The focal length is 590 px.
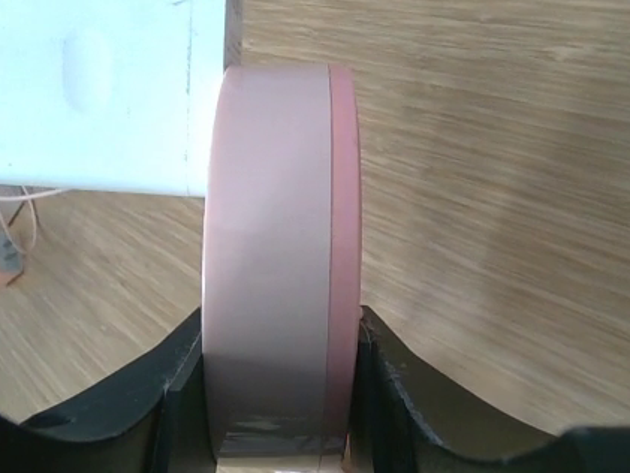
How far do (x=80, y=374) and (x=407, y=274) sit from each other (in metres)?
0.293

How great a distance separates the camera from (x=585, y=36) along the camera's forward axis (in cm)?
21.8

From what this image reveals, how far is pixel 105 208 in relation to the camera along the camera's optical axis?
0.431 m

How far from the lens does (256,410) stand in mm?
109

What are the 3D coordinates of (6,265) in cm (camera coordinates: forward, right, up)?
(50.5, -27.2, -2.6)

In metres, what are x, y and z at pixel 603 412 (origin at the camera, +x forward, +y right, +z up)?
(0.200, 0.099, -0.060)

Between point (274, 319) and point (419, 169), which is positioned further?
point (419, 169)

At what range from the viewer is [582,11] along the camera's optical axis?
8.64 inches

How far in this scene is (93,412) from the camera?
0.076 meters

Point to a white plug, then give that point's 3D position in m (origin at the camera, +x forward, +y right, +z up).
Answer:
(102,63), at (0.127, -0.047, 0.038)

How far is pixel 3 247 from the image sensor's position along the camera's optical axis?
1.671 ft

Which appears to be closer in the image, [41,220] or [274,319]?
[274,319]

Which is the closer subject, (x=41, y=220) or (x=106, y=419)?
(x=106, y=419)

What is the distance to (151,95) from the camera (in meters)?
0.128

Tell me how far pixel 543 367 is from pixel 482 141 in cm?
9.1

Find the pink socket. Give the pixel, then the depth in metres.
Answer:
(267,178), 0.106 metres

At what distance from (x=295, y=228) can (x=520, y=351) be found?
149 millimetres

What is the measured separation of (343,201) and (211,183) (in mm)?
24

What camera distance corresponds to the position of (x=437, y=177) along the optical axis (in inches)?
9.91
